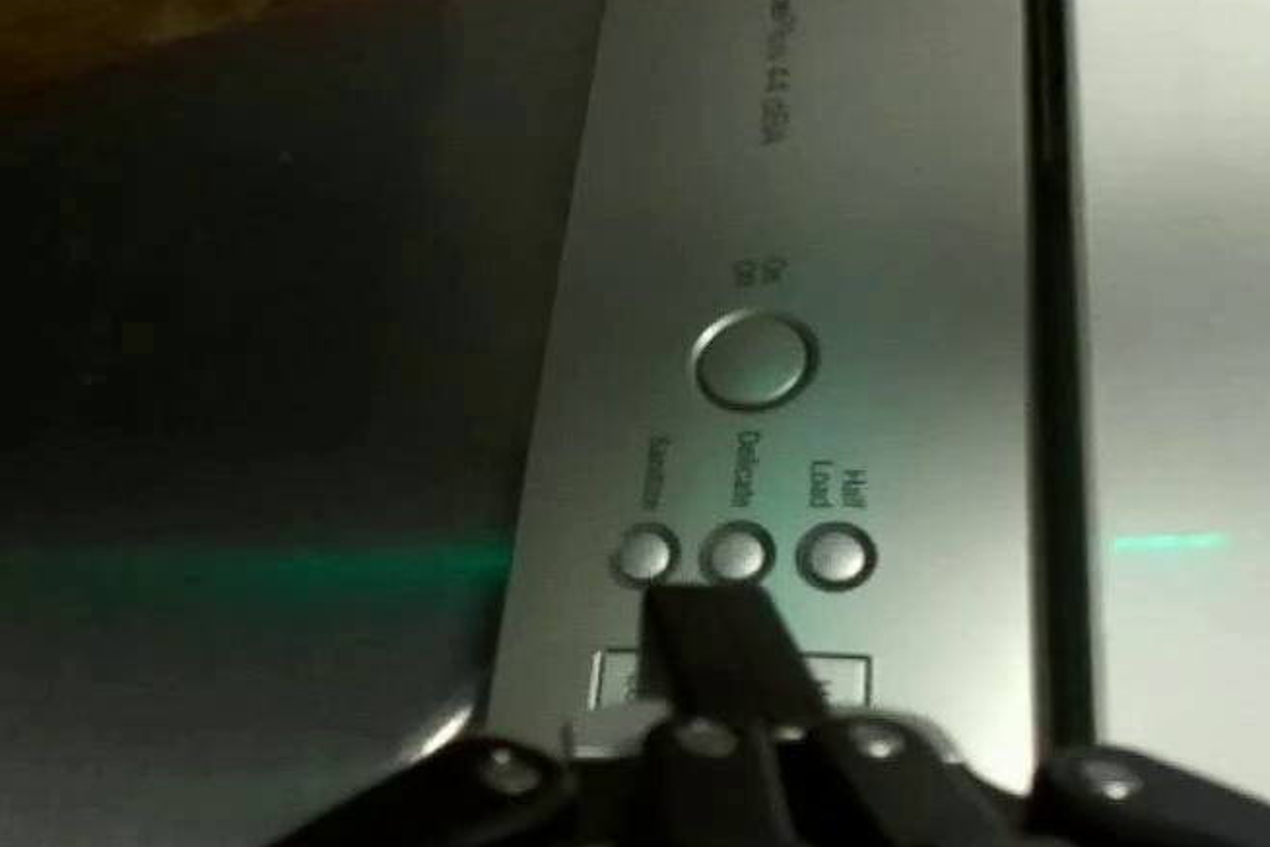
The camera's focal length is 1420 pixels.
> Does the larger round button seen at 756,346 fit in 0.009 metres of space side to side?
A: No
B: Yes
A
